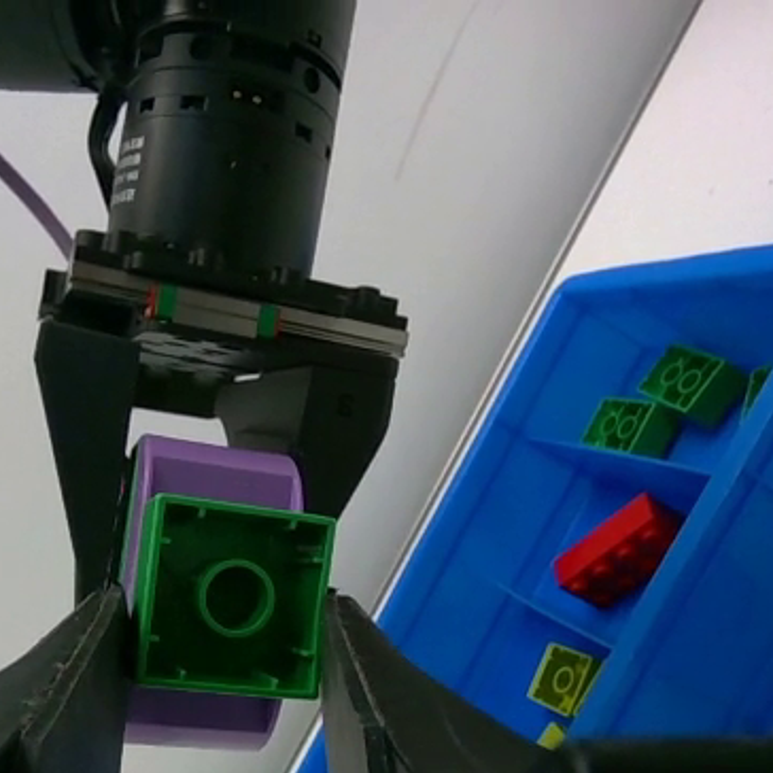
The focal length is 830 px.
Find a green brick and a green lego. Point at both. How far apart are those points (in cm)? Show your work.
Green brick: pixel (697, 383), depth ≈ 42.1 cm
Green lego: pixel (627, 425), depth ≈ 46.0 cm
Difference across the image ≈ 2.6 cm
Depth difference = 46.0 − 42.1 = 3.9 cm
Straight-line distance = √(difference across the image² + depth difference²) = √(2.6² + 3.9²) = 4.7 cm
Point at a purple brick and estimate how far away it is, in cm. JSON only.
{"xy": [168, 466], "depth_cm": 16.0}
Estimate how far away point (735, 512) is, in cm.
30.3
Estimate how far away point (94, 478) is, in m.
0.182
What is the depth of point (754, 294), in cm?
35.1
